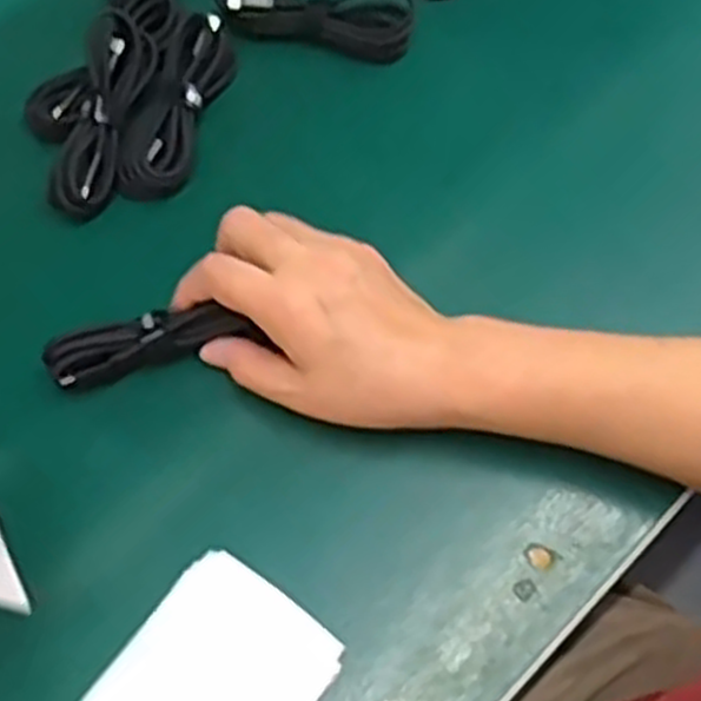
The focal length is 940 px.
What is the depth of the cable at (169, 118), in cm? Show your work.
Edges: (217, 15), (135, 200)
True span ≈ 10.9 cm
Apparent span = √((217 - 135)² + (200 - 15)²) = 202 px
Depth = focal length · true span / apparent span = 940 · 10.9 / 202 = 50.7 cm
